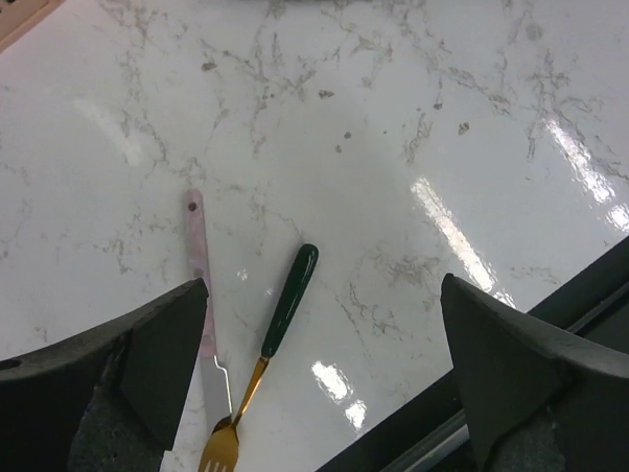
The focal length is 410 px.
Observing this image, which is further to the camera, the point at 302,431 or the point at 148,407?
the point at 302,431

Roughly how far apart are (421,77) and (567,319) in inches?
8.28

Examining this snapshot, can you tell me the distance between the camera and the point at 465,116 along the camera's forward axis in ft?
0.980

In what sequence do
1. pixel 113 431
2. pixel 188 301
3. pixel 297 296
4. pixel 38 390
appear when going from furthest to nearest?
pixel 297 296
pixel 188 301
pixel 113 431
pixel 38 390

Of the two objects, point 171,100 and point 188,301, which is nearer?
point 188,301

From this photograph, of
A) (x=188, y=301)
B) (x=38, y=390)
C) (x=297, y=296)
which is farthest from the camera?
(x=297, y=296)

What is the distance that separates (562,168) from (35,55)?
1.276ft

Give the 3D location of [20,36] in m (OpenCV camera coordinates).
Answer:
(-0.204, -0.139, 0.288)

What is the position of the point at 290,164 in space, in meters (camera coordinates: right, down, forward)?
(-0.017, -0.051, 0.294)

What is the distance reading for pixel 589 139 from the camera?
30.2 centimetres

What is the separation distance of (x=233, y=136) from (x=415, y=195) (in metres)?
0.137

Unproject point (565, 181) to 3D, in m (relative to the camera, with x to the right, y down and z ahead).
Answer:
(0.189, -0.041, 0.301)

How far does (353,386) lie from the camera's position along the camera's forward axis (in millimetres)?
292

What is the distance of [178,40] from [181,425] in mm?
272

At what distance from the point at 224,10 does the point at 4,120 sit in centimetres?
17.0

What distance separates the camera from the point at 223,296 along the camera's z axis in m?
0.290

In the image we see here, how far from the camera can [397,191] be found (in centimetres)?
29.6

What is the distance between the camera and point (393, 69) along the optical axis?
0.298 meters

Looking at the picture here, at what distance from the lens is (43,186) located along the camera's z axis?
0.287 m

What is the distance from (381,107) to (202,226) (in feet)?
0.506

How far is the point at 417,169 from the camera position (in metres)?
0.297

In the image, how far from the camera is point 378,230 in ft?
0.968
